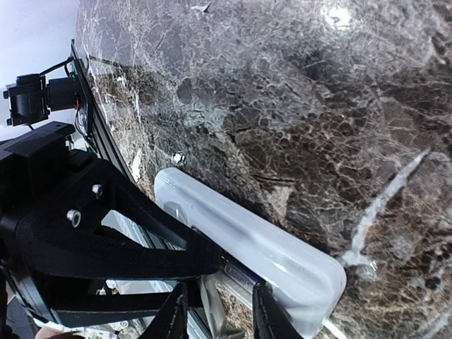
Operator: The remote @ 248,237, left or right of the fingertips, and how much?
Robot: right 12 mm
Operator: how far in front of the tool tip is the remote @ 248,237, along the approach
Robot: about 19 mm
